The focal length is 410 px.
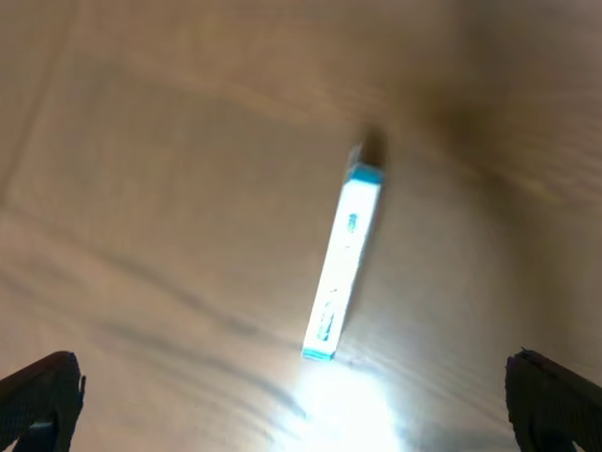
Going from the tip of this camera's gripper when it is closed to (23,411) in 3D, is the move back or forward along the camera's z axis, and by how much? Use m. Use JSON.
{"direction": "back", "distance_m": 0.020}

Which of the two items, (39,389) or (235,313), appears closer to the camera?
(39,389)

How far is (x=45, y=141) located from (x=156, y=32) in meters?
0.166

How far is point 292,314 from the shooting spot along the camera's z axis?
36.1cm

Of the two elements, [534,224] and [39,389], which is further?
[534,224]

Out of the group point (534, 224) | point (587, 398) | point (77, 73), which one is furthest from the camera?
point (77, 73)

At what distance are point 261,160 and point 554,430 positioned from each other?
33.0cm

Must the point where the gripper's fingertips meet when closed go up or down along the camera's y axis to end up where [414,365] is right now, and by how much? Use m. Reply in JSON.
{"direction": "down", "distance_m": 0.082}

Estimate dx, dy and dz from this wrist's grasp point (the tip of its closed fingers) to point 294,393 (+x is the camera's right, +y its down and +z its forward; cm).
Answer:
(-0.7, 11.3, 26.1)

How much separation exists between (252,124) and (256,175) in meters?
0.048

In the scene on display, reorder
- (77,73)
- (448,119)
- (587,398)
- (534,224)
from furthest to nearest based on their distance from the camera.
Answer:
(77,73) > (448,119) > (534,224) > (587,398)

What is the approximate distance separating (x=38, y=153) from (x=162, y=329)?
0.236m

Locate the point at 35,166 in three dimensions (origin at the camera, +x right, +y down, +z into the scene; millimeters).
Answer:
(-283, -64, 437)

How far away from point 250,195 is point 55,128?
0.766 ft

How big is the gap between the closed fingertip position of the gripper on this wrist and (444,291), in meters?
0.267

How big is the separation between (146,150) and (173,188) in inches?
2.03

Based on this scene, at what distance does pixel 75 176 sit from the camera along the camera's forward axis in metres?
0.424

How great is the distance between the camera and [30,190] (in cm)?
43.6

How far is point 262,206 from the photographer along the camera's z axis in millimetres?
376

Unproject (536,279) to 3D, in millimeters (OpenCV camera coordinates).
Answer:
(188, 43, 320)

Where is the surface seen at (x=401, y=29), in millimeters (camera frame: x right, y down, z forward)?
(90, -175, 360)

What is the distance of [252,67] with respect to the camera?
15.32 inches

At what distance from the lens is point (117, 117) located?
1.375 feet

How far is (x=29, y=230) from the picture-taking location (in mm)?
432

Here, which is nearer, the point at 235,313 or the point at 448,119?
the point at 448,119

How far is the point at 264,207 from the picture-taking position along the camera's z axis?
1.231ft

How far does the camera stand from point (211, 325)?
378 mm
